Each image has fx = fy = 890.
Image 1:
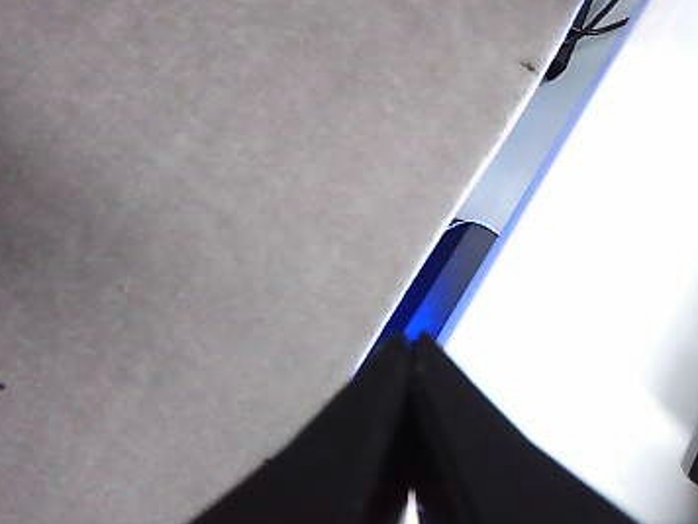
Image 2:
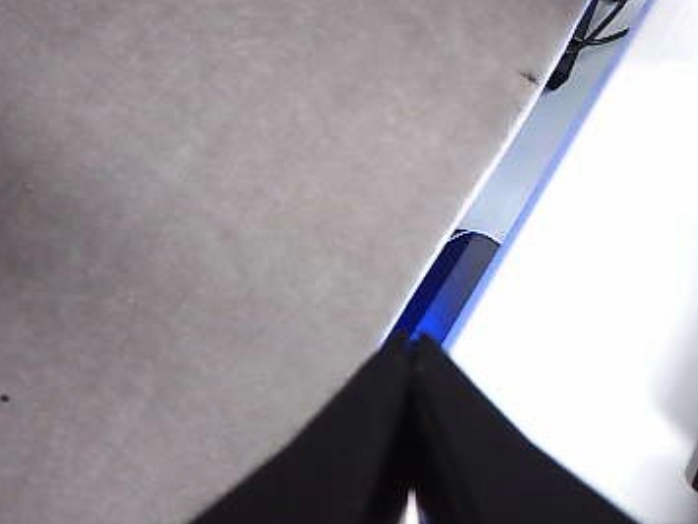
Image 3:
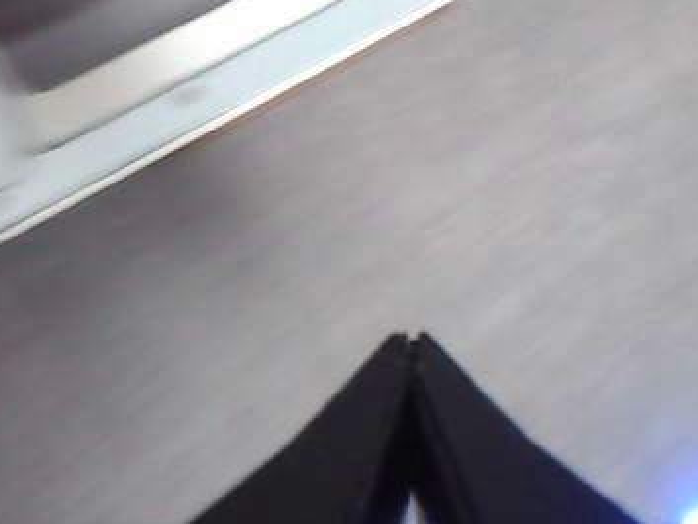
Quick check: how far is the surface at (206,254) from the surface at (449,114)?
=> Best guess: 0.122 m.
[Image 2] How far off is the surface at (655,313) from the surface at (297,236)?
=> ~0.174 m
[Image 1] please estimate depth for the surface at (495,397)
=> I'd estimate 0.394 m.
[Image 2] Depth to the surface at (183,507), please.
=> Looks like 0.362 m.
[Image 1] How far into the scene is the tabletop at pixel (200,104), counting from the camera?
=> Roughly 0.389 m.
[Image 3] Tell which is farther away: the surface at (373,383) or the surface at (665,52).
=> the surface at (665,52)
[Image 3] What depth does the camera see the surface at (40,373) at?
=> Estimated at 0.347 m.
